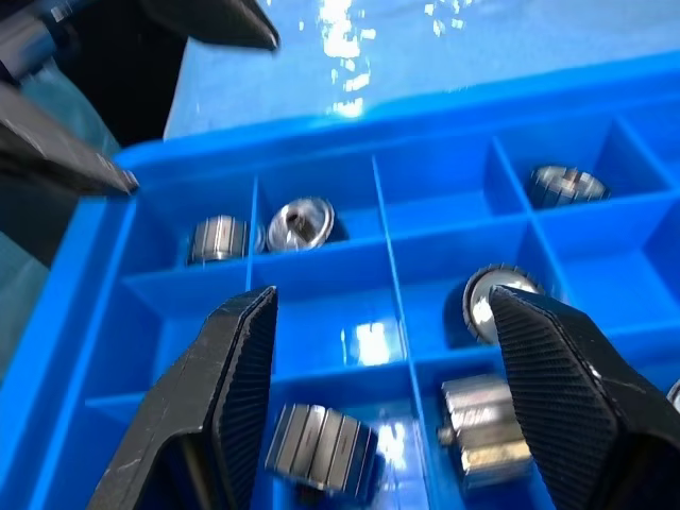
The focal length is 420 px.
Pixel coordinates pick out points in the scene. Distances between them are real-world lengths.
Q: Straight-line distance, point (434, 109) to point (181, 302)?
A: 5 in
Q: Tell which is farther away: point (434, 109) or point (245, 39).
A: point (434, 109)
Q: Work out which of point (285, 424) and point (445, 204) is closer to the camera.
A: point (285, 424)
